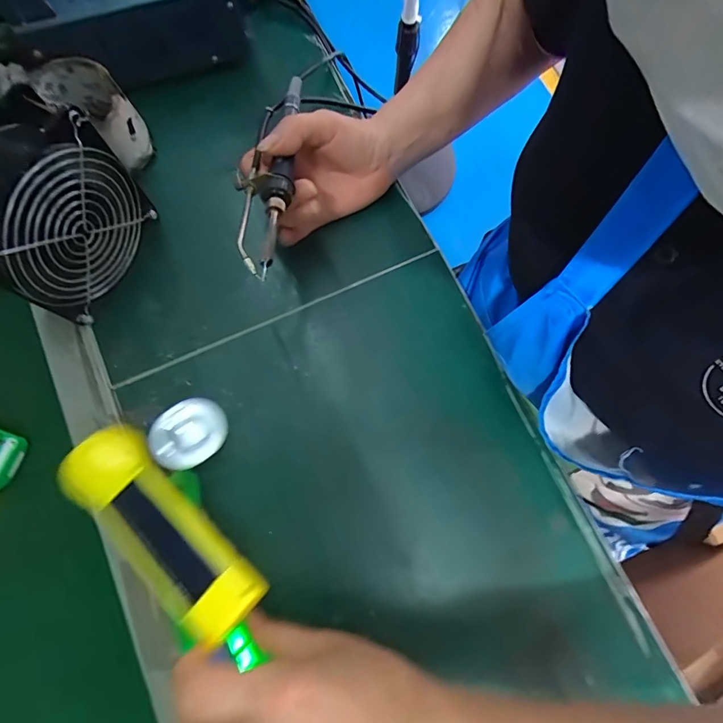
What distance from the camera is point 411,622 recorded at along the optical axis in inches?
11.49

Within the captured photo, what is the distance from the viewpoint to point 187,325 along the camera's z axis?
335 millimetres

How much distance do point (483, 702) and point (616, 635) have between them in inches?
5.77

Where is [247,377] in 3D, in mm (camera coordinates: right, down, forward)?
(-92, 13, 327)

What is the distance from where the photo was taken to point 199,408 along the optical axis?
0.293 meters

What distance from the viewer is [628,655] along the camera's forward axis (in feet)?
0.949

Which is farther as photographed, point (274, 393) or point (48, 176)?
point (274, 393)

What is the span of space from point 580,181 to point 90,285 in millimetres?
360

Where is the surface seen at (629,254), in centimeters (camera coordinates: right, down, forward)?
(12.8, -5.1, 19.2)

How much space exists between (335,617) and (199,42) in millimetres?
504

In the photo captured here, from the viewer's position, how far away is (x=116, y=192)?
0.977ft

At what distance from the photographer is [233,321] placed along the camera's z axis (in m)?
0.340

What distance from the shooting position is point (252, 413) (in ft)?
1.057

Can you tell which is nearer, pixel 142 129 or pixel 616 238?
pixel 616 238

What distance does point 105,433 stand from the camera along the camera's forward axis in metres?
0.284

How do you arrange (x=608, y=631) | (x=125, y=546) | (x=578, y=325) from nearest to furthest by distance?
(x=578, y=325) < (x=125, y=546) < (x=608, y=631)

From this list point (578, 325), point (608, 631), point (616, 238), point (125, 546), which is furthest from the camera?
point (608, 631)

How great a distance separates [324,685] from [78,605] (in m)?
0.259

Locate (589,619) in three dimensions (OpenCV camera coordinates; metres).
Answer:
(0.166, 0.187, 0.293)

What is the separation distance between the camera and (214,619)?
0.230 metres

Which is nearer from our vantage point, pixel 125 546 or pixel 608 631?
pixel 125 546

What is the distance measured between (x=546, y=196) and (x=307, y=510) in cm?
28.7

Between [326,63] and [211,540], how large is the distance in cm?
42.5
